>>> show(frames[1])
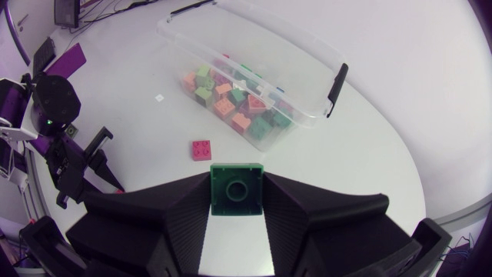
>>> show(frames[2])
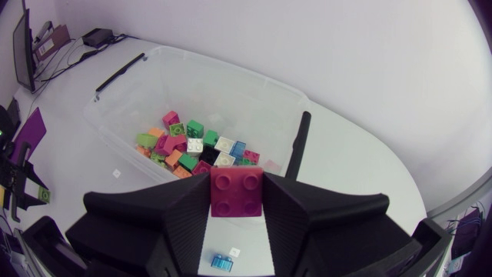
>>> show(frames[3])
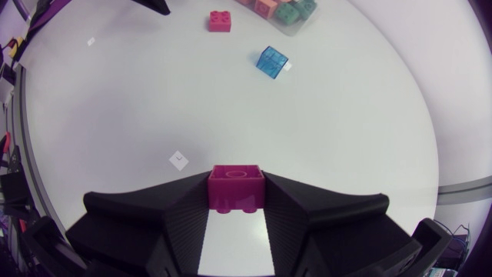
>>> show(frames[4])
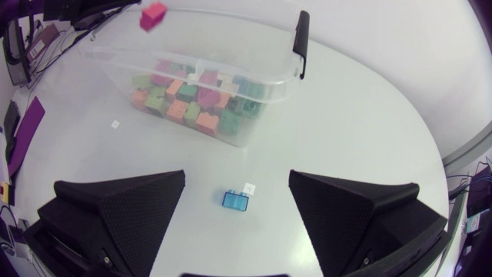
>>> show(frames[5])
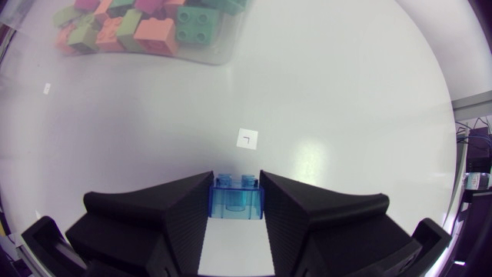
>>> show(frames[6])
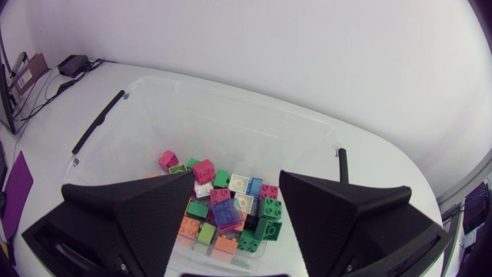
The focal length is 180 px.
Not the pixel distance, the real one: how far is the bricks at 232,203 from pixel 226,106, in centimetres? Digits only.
14.0
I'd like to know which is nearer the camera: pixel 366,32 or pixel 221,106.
pixel 221,106
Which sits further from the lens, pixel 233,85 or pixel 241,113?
pixel 233,85
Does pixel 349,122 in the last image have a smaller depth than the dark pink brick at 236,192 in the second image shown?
no
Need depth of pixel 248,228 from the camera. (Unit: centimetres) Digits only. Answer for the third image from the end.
22.1
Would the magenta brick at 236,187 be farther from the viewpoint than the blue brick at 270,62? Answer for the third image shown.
no
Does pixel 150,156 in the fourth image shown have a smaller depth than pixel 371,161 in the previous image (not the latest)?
no
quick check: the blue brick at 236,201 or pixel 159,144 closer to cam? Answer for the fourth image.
blue brick at 236,201
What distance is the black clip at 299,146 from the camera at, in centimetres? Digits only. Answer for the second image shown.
17.5
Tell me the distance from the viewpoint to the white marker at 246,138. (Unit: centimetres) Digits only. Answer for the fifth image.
14.1
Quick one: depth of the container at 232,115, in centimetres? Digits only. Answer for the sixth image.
21.8
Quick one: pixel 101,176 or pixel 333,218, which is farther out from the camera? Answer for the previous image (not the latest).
pixel 101,176
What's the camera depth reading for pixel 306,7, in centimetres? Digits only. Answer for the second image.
33.0
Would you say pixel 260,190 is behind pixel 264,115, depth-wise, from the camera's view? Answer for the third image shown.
no
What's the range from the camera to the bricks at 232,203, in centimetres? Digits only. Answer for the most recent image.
24.1
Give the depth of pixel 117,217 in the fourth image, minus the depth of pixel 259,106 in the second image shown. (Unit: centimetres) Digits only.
-22.9
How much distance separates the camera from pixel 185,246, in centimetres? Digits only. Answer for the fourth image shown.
20.2
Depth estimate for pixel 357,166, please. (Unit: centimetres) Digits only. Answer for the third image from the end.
26.9
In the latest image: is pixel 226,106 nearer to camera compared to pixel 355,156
yes
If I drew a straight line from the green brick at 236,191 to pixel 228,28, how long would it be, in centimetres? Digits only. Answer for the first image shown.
36.1
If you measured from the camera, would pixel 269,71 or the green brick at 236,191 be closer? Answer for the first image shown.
green brick at 236,191
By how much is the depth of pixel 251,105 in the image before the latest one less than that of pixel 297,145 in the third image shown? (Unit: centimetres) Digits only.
6.6
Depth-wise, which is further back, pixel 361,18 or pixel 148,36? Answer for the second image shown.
pixel 148,36
